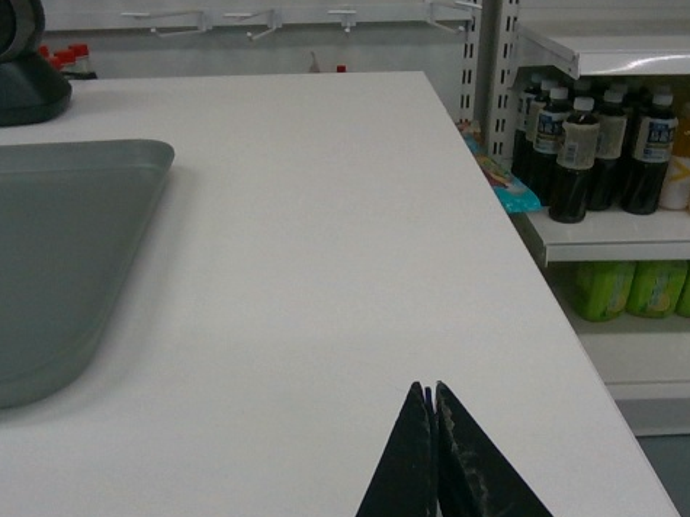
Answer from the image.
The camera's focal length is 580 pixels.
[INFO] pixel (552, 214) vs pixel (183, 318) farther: pixel (552, 214)
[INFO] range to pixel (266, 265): 32 cm
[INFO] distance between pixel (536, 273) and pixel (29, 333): 24 cm
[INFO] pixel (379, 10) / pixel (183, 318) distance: 106 cm
